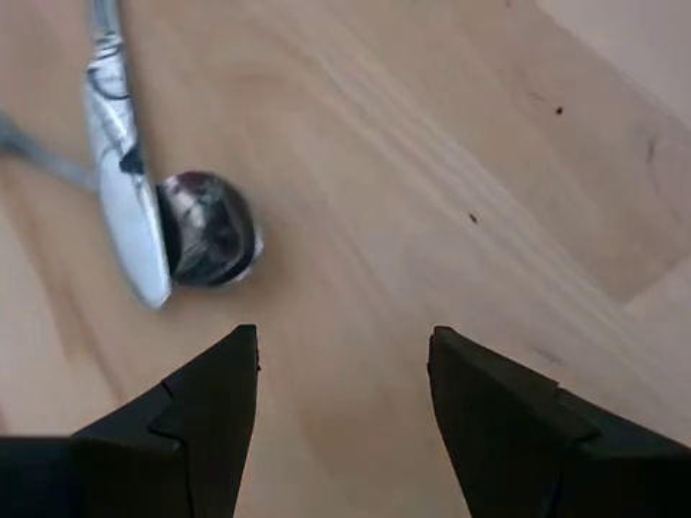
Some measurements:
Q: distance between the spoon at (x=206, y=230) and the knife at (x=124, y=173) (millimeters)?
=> Looks like 45 mm.
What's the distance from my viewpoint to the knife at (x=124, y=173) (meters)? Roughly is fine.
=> Roughly 0.16 m.
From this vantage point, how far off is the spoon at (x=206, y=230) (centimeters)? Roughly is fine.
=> Somewhere near 14 cm.
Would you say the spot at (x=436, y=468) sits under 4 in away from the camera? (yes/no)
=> No.
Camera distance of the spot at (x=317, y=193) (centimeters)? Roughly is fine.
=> Approximately 16 cm.
